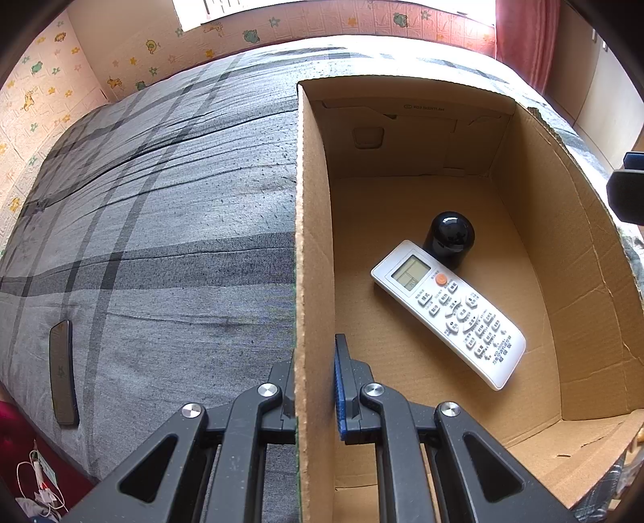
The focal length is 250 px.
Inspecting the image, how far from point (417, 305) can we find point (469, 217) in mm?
125

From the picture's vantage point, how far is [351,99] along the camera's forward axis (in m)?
0.17

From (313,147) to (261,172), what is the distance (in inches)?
6.51

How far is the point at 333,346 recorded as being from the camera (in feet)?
0.34

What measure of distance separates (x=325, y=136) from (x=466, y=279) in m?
0.18

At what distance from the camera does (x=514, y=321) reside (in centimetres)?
16.4

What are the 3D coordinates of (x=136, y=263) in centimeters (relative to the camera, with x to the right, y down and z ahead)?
(-21.6, -1.8, 23.9)

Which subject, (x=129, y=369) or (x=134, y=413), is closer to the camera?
(x=134, y=413)

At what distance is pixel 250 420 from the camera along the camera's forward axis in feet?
0.21

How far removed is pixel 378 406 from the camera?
2.88 inches

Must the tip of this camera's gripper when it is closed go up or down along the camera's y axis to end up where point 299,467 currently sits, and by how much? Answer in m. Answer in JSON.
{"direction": "down", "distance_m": 0.018}

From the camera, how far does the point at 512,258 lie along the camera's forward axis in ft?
0.61

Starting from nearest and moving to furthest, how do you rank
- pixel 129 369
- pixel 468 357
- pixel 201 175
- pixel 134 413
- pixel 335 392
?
pixel 335 392 < pixel 468 357 < pixel 134 413 < pixel 129 369 < pixel 201 175

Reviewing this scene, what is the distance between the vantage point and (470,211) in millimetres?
214

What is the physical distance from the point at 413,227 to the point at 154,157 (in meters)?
0.45

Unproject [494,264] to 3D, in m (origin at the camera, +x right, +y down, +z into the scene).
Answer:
(0.165, -0.013, 0.187)

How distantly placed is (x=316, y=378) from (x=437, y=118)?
23.7 cm

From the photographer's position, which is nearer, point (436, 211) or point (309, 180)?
point (309, 180)

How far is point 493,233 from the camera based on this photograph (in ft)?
0.66

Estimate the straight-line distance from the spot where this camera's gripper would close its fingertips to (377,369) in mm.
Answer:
65

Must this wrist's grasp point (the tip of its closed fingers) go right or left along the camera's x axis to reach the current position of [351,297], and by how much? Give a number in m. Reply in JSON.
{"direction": "right", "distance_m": 0.027}

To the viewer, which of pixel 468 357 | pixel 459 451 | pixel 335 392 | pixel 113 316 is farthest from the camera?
pixel 113 316

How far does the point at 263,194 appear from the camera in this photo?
0.26 m

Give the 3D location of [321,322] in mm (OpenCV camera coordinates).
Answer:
(2, 16, 91)

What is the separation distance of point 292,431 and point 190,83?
841 mm

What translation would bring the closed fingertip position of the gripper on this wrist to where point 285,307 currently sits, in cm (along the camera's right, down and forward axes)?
(-2.5, -1.2, 6.5)

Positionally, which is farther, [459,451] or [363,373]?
[363,373]
